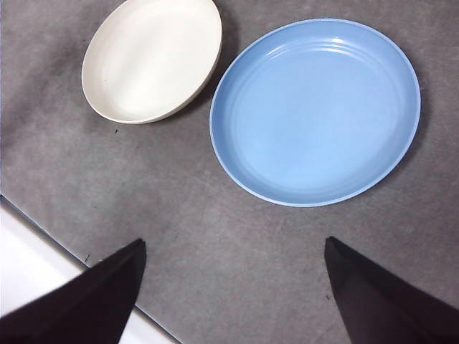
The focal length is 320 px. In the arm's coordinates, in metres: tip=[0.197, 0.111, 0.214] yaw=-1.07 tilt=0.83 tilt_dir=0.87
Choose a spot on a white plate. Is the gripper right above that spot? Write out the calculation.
White plate: pixel (151, 58)
Spot straight below the gripper: (313, 280)
Gap right in the image ≈ -0.179 m
Gap up in the image ≈ 0.276 m
Image right, in the arm's axes = (cos(yaw), sin(yaw)) = (cos(-1.07), sin(-1.07)) = (0.480, -0.877)
Image up, in the arm's axes = (-sin(yaw), cos(yaw)) = (0.877, 0.480)
Move = gap right × image right + gap up × image up = -0.179 × (0.480, -0.877) + 0.276 × (0.877, 0.480) = (0.156, 0.289) m
Target = tip + move = (0.197, 0.111) + (0.156, 0.289) = (0.353, 0.400) m
Distance to move = √(0.156² + 0.289²) = 0.328 m
Lined up (within 0.02 m)? 0.328 ≥ 0.02, so no
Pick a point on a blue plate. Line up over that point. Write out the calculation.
Blue plate: pixel (315, 110)
Spot straight below the gripper: (313, 280)
Gap right in the image ≈ 0.019 m
Gap up in the image ≈ 0.165 m
Image right, in the arm's axes = (cos(yaw), sin(yaw)) = (cos(-1.07), sin(-1.07)) = (0.480, -0.877)
Image up, in the arm's axes = (-sin(yaw), cos(yaw)) = (0.877, 0.480)
Move = gap right × image right + gap up × image up = 0.019 × (0.480, -0.877) + 0.165 × (0.877, 0.480) = (0.154, 0.063) m
Target = tip + move = (0.197, 0.111) + (0.154, 0.063) = (0.351, 0.174) m
Distance to move = √(0.154² + 0.063²) = 0.166 m
Lined up already (within 0.02 m)? 0.166 ≥ 0.02, so no
